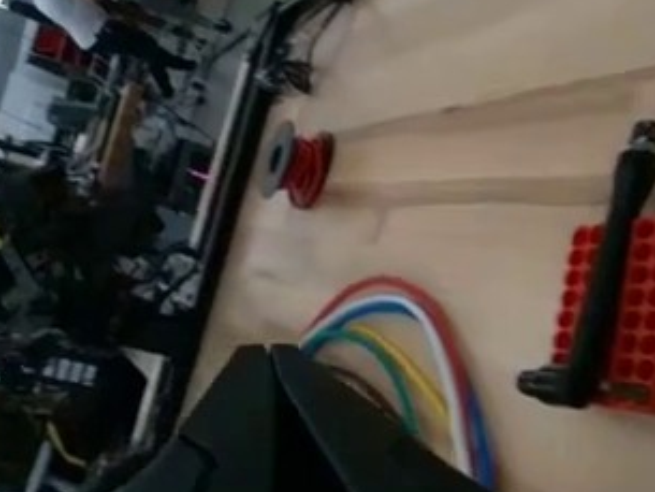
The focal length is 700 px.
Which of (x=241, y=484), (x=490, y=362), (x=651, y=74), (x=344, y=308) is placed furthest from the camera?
(x=344, y=308)

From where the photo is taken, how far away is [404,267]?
413 millimetres

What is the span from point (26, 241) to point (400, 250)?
0.307m

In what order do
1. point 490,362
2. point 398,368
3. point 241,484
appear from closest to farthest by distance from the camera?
point 241,484 → point 490,362 → point 398,368

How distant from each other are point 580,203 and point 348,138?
259 millimetres

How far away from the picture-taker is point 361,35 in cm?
57.6

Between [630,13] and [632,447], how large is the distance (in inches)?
6.93

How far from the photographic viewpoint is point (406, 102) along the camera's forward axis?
1.537 ft

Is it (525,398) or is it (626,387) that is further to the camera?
(525,398)

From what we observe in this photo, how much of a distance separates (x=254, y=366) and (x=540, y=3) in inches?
13.01

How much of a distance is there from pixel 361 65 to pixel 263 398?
0.504 meters

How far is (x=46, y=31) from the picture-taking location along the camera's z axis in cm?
439.6

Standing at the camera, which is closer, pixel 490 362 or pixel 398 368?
pixel 490 362

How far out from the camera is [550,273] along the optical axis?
0.309 m

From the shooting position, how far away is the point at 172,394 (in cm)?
73.1

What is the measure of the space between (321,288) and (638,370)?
0.289m

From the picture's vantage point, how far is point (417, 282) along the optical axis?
0.396m

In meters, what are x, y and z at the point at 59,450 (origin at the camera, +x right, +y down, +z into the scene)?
(-0.933, 0.712, 2.295)

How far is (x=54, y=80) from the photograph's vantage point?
441.3cm

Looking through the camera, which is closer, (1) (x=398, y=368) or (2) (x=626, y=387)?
(2) (x=626, y=387)

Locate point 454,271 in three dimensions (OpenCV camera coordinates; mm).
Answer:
(62, 13, 369)

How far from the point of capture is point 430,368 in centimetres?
36.2

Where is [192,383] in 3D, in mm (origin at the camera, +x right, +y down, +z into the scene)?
(-145, 146, 725)
